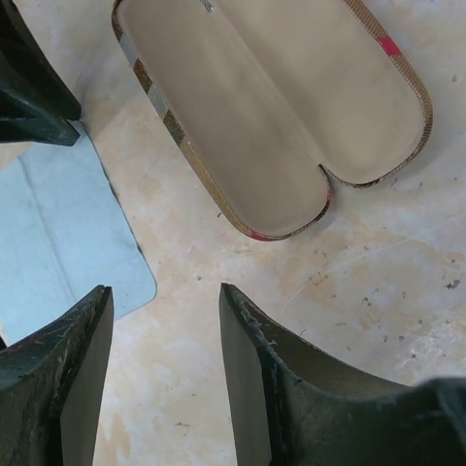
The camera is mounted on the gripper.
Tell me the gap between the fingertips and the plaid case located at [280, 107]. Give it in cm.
14

